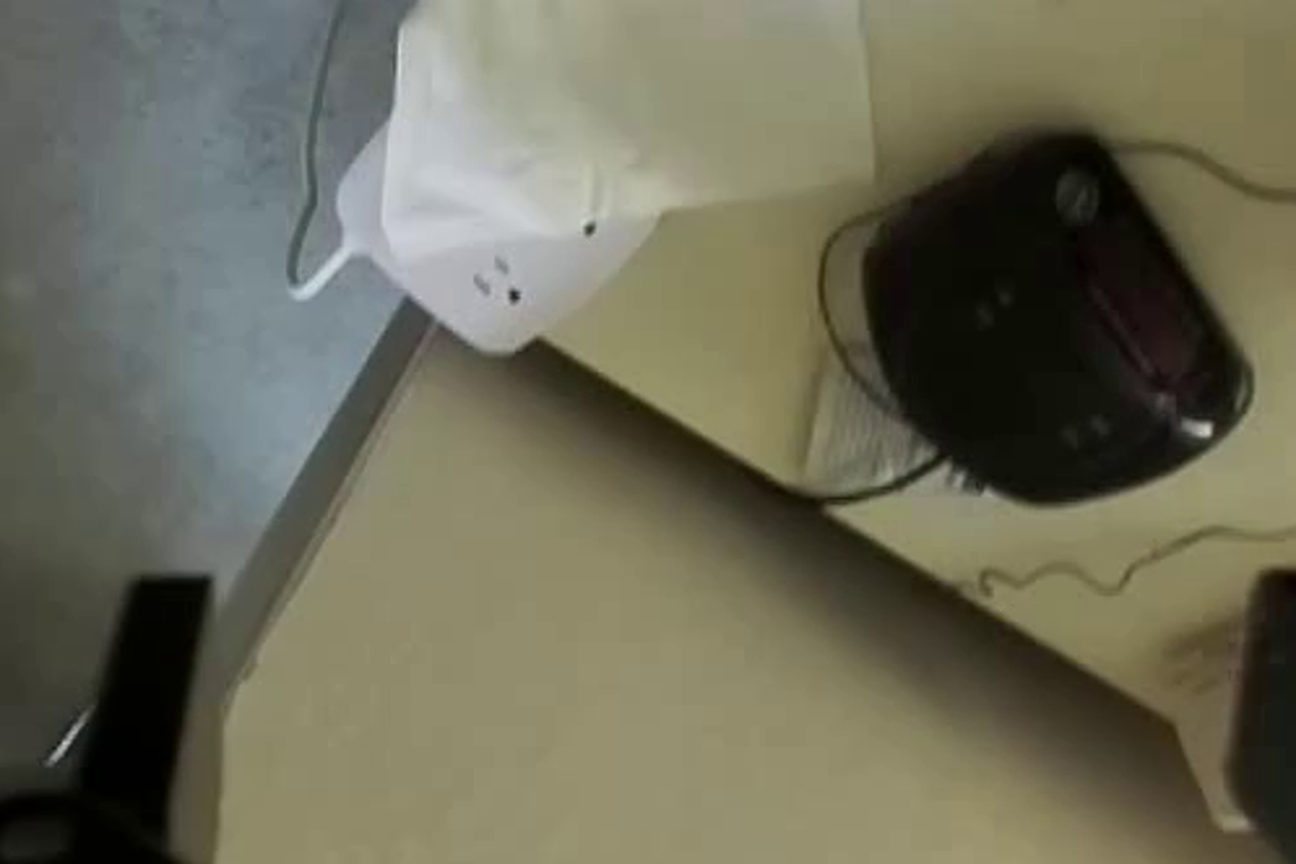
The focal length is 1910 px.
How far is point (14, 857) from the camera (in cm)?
11.3
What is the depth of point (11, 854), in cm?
11.3
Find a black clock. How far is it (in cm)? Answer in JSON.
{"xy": [1060, 313], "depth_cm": 65.5}
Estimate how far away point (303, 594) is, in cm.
67.4
